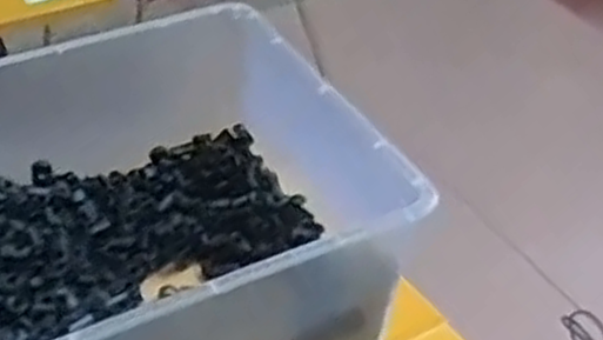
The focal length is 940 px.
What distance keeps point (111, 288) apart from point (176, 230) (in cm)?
6.8

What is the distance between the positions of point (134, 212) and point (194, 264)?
0.210 ft

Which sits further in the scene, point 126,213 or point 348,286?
point 126,213

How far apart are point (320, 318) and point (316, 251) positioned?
118 millimetres

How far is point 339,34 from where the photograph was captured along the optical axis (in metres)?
2.171

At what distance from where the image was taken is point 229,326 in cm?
58.9

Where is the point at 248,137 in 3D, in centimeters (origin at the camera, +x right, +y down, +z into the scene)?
(-4.4, -2.7, 79.7)

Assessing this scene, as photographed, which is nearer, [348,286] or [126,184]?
[348,286]

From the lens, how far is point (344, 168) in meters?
0.663

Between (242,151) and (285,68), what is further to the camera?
(242,151)

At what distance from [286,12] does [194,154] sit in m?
0.936

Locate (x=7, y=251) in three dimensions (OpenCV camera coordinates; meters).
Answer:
(-0.209, 0.058, 0.694)

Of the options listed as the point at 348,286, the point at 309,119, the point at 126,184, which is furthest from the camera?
the point at 126,184

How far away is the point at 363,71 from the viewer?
87.94 inches

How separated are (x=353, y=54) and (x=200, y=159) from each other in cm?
146.4

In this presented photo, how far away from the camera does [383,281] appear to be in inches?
24.29

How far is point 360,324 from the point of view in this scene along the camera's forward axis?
0.634 metres

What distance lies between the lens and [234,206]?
73.7 centimetres

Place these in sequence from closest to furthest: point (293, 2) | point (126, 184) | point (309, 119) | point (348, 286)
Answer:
point (348, 286), point (309, 119), point (126, 184), point (293, 2)

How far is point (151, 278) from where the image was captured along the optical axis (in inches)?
28.28

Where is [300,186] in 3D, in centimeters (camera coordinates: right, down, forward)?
(-0.1, 1.3, 73.2)

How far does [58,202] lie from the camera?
2.403 ft

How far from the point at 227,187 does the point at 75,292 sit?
144mm
